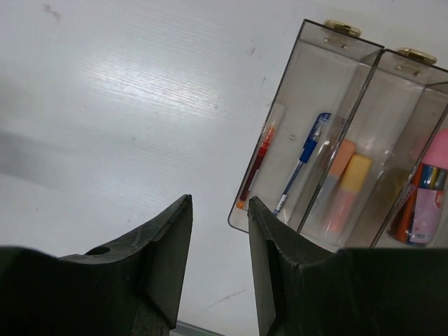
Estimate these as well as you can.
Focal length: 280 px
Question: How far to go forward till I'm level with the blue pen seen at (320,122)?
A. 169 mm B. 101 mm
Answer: A.

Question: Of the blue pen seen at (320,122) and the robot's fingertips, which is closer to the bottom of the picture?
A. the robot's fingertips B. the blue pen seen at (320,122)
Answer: A.

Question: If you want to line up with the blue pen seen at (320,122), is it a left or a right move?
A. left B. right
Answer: B.

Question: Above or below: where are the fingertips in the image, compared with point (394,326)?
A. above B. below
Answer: A.

